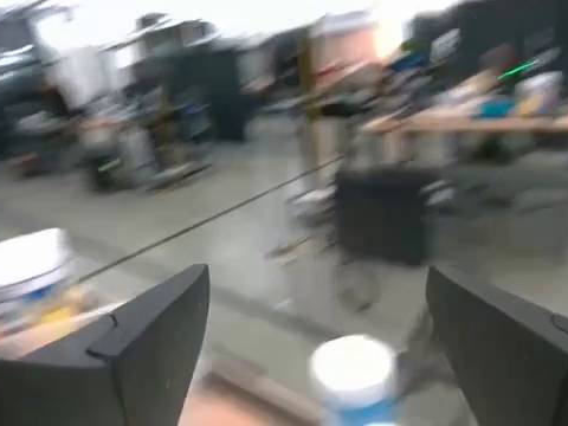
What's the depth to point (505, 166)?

around 91.2 inches

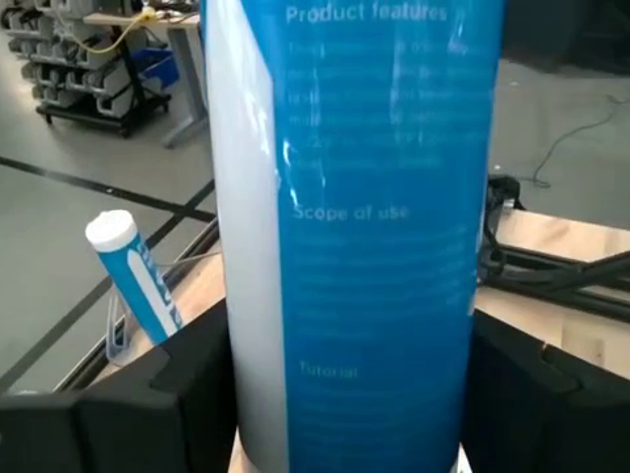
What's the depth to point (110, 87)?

around 104.4 inches

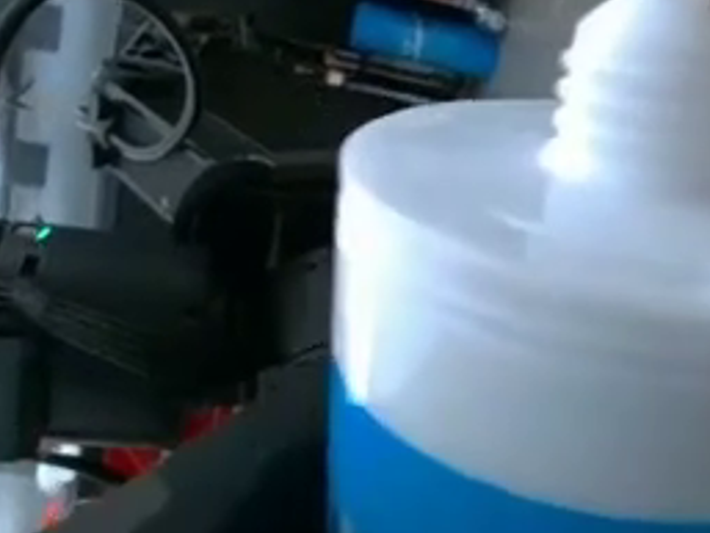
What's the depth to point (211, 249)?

around 10.1 inches

